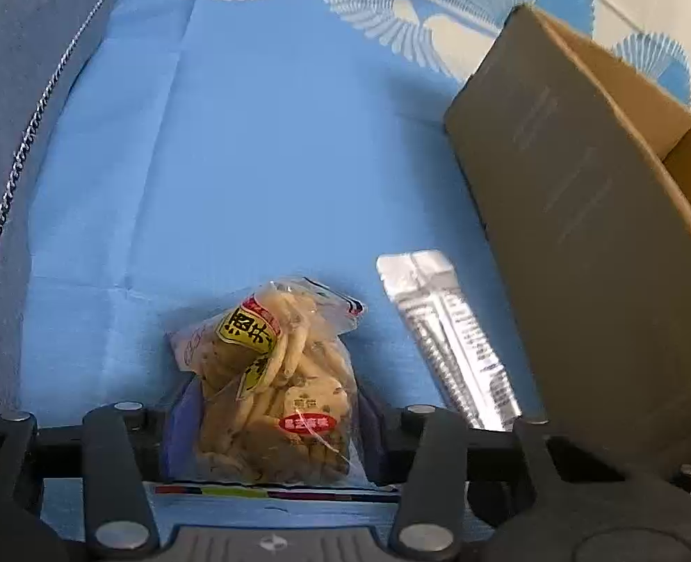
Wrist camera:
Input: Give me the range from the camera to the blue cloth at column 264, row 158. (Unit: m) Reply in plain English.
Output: The blue cloth at column 264, row 158 appears at a camera distance of 0.291 m.
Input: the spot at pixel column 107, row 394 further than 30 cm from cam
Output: No.
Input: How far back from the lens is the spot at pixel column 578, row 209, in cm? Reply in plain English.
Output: The distance between the lens and the spot at pixel column 578, row 209 is 27.6 cm.
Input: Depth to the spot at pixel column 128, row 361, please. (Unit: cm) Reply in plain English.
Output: From where the picture was taken, the spot at pixel column 128, row 361 is about 18.2 cm away.
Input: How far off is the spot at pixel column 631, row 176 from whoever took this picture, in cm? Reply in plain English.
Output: Relative to the camera, the spot at pixel column 631, row 176 sits at a depth of 23.9 cm.
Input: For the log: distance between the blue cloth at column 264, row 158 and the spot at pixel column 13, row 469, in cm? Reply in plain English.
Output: As the crow flies, the blue cloth at column 264, row 158 to the spot at pixel column 13, row 469 is 24.7 cm.
